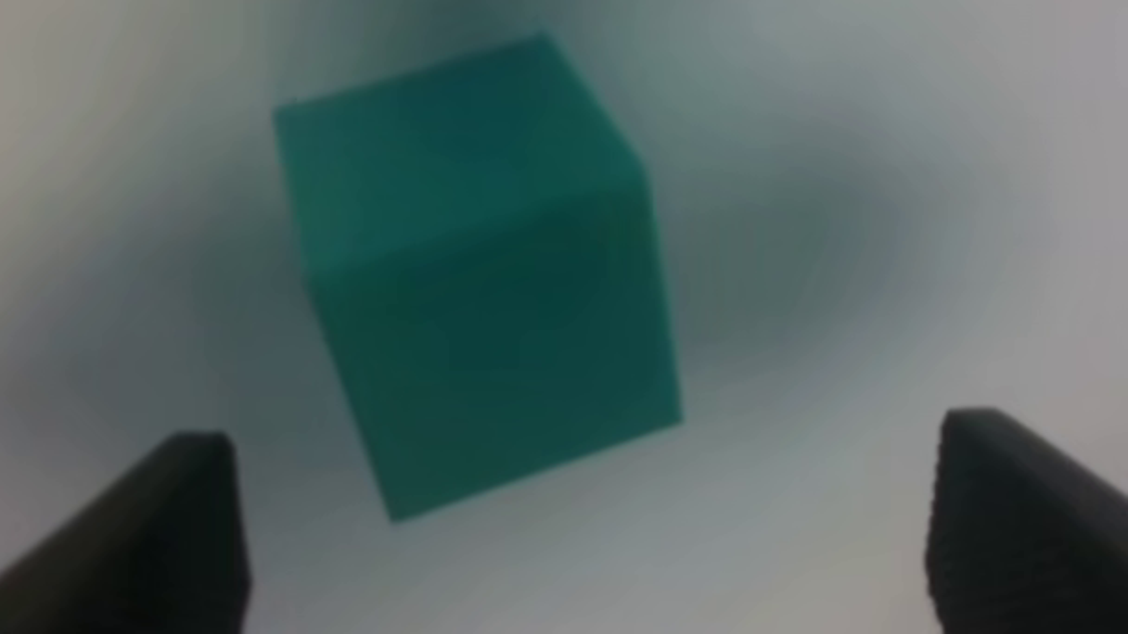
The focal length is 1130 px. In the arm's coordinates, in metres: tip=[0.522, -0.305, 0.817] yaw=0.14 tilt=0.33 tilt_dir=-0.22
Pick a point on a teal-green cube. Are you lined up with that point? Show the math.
Teal-green cube: pixel (470, 197)
Spot straight below the gripper: (491, 335)
Offset right in the image ≈ 0.000 m
Offset up in the image ≈ 0.015 m
Image right, in the arm's axes = (cos(yaw), sin(yaw)) = (cos(0.14), sin(0.14)) = (0.990, 0.140)
Image up, in the arm's axes = (-sin(yaw), cos(yaw)) = (-0.140, 0.990)
Move = offset right × image right + offset up × image up = 0.000 × (0.990, 0.140) + 0.015 × (-0.140, 0.990) = (-0.002, 0.015) m
New position = tip + move = (0.522, -0.305) + (-0.002, 0.015) = (0.520, -0.290) m
Length of the move = √((-0.002)² + 0.015²) = 0.015 m
Lined up (within 0.02 m)? 0.015 < 0.02, so yes
